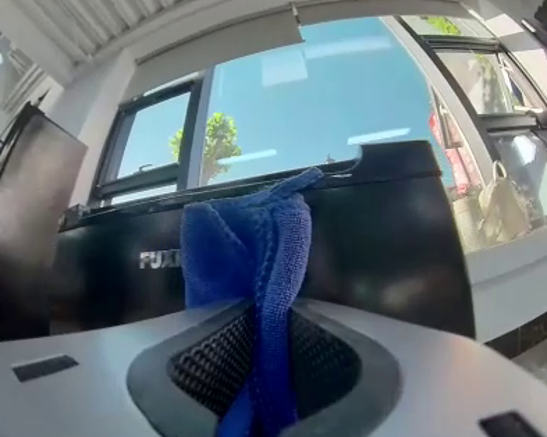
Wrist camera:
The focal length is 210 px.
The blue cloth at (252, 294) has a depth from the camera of 0.104m.
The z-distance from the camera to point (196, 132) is 1.251m.
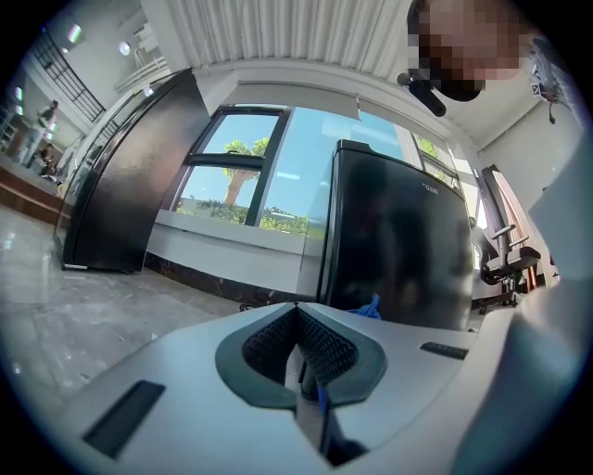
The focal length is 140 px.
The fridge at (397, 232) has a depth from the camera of 0.200m.
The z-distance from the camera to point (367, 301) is 0.178m.
